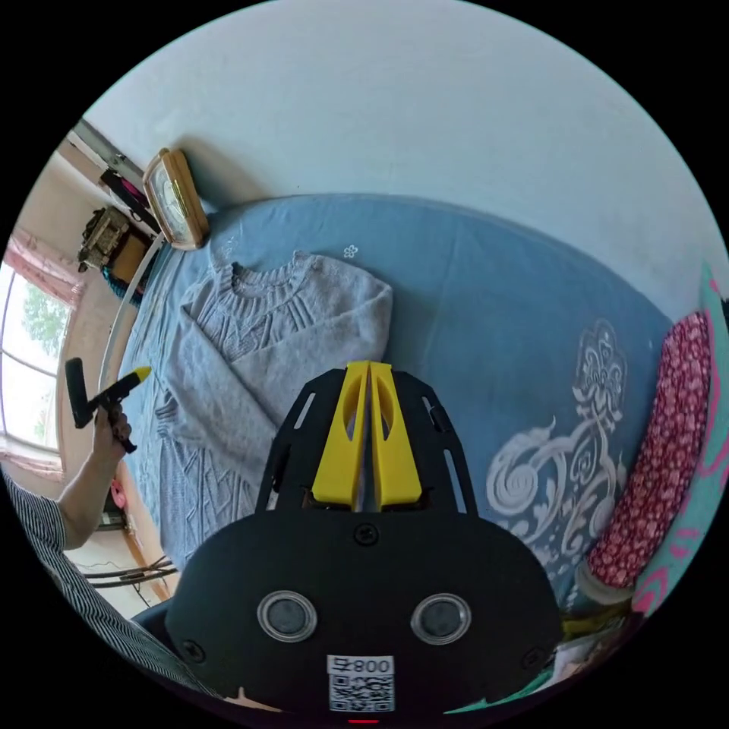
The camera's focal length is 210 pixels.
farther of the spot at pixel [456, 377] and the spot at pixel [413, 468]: the spot at pixel [456, 377]
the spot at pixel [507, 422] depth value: 23 cm
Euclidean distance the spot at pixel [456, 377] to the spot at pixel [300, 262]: 33 cm
